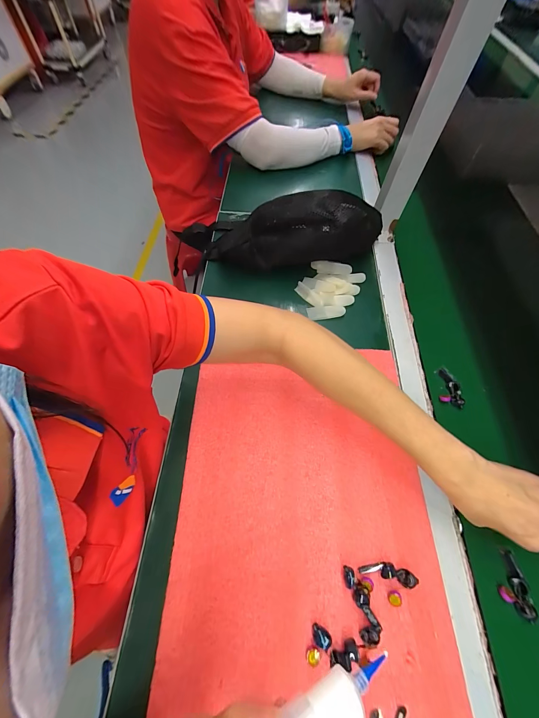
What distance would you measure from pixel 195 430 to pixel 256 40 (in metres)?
1.462

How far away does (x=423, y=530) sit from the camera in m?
0.297

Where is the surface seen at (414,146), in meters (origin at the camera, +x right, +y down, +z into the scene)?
(0.213, -0.311, 0.411)

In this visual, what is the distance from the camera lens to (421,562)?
0.283 m

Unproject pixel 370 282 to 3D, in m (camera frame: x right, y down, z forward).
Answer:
(0.171, -0.130, 0.476)

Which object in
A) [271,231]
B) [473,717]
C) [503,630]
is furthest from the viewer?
[503,630]

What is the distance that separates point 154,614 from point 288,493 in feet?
0.538

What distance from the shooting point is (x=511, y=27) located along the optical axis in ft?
3.295

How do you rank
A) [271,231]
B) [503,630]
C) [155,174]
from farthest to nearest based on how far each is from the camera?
[155,174], [503,630], [271,231]

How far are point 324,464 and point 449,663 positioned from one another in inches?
7.49

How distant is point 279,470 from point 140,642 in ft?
0.636

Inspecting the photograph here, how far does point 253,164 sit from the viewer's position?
723 millimetres

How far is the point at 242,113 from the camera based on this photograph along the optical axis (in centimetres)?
58.7

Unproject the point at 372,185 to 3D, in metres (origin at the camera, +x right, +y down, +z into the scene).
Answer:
(0.234, -0.394, 0.637)

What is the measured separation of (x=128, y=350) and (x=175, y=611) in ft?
0.808

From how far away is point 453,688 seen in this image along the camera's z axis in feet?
0.788

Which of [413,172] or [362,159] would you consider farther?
[362,159]

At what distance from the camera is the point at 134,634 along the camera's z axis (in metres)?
0.257

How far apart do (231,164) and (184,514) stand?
2.577ft

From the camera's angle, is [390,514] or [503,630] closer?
[390,514]

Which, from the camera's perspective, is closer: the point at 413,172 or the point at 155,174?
the point at 413,172

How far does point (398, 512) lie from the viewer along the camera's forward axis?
306 millimetres

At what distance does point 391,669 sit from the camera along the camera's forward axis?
0.245 m
